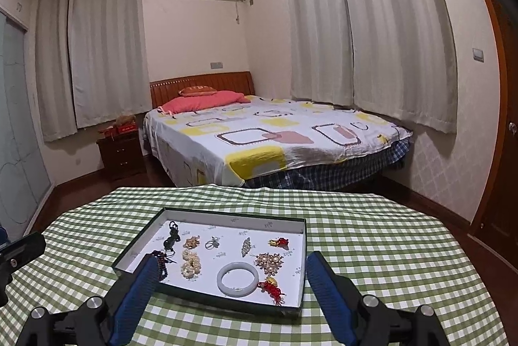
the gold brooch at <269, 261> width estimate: 4.3 cm.
